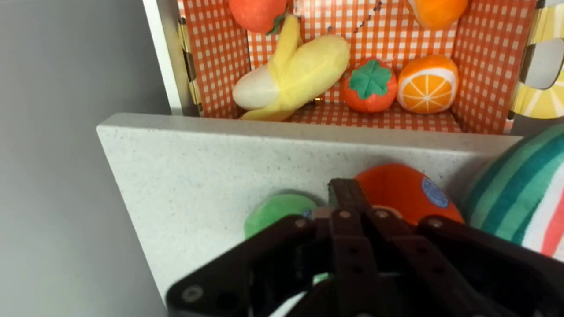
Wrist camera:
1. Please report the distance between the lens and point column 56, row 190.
I'd say 13 in.
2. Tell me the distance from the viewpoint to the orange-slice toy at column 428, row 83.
It's roughly 12 in from the lens.
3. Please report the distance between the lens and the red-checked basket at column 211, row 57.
Approximately 12 in.
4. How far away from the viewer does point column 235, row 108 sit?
Maybe 14 in.
